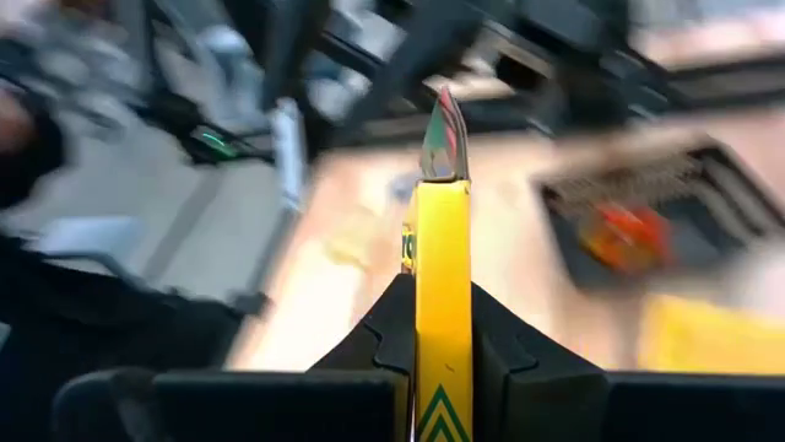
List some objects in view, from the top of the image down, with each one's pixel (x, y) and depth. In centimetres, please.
- black tray: [699, 242]; 34.4 cm
- yellow object: [677, 334]; 27.2 cm

